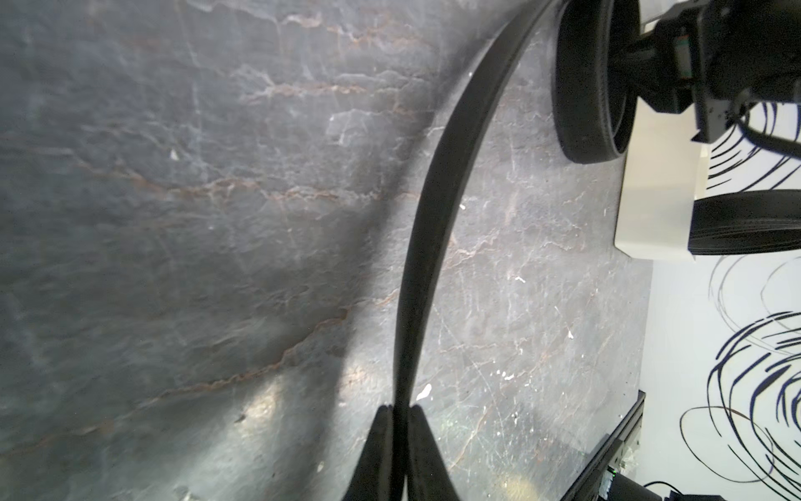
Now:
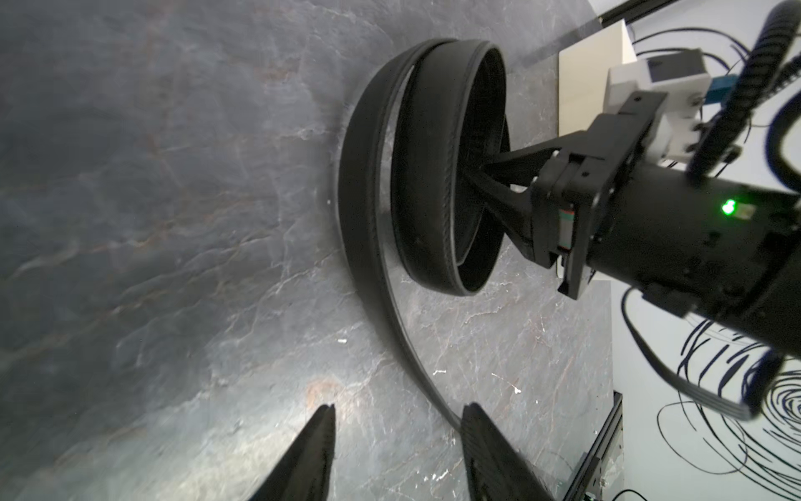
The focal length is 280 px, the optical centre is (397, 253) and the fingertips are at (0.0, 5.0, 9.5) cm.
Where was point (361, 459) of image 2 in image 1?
[459, 322]
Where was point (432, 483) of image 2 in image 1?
[502, 379]
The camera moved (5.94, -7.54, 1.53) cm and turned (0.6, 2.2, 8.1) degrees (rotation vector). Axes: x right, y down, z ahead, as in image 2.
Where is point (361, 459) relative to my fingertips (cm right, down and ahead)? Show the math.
In image 1: (459, 322)
Lens distortion: small
Without the rotation = (459, 322) rotated by (-0.6, -2.2, -8.1) degrees = (457, 316)
Disparity in y = 316 - 459 = -143 px
Pixels from centre = 316 - 253 = 63 px
Depth = (focal length · move down - pixels from centre · move ahead) / disparity = (280 · (-7.54) - 63 · 1.53) / (-143) = (-2111.2 - 96.39) / (-143) = -2207.59 / (-143) = 15.4 cm
Right of the camera ≈ -2.0 cm
Down from the camera ≈ 10.5 cm
From the fingertips = (right, down, depth) - fingertips = (-2.0, 10.5, 15.4) - (0.0, 5.0, 9.5) = (-2.0, 5.5, 5.9) cm
If I closed now, would that point be between the fingertips? no
